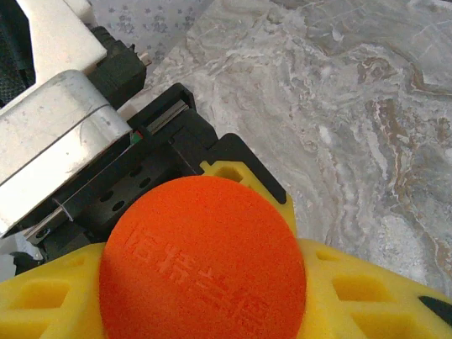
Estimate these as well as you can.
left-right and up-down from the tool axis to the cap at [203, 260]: right: 1mm; up: 14mm
